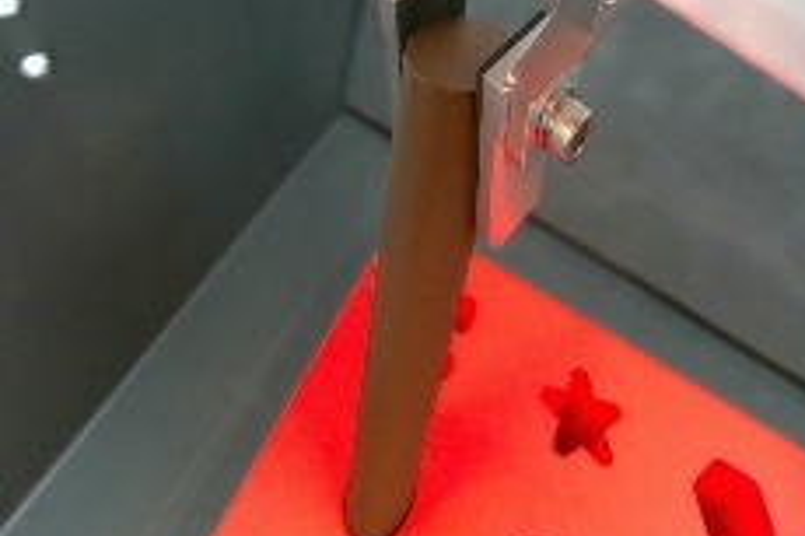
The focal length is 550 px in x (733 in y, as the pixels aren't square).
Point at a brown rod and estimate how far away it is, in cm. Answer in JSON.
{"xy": [432, 201], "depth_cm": 12.3}
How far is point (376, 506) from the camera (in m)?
0.192
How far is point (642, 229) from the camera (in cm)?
35.2
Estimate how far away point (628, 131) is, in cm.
35.0
